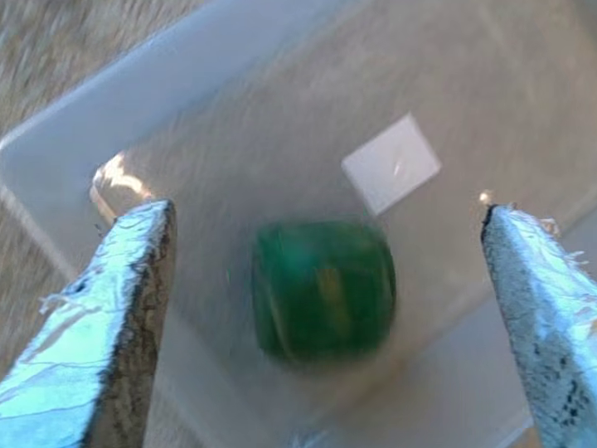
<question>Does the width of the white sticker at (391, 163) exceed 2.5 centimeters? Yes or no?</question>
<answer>Yes</answer>
